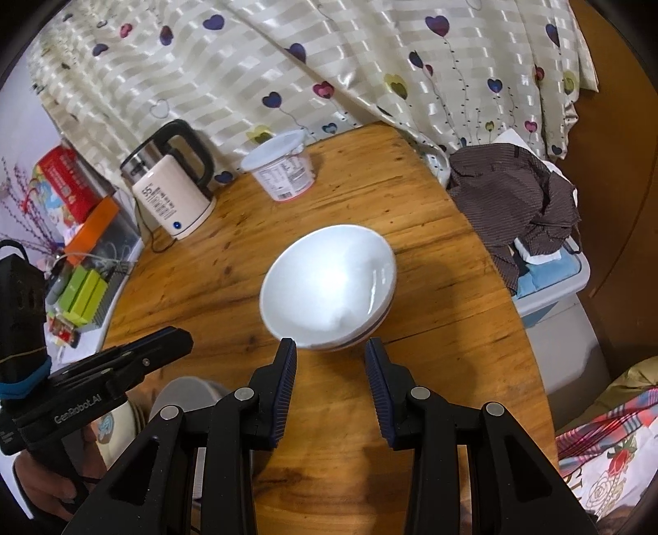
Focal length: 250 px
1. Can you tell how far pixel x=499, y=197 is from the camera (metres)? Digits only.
0.462
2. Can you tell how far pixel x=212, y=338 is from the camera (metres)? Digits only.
0.288
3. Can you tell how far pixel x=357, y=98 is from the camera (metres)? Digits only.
0.406
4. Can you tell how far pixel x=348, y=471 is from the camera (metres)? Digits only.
0.152
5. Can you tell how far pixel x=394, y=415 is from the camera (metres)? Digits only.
0.071
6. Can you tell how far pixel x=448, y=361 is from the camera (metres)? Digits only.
0.175
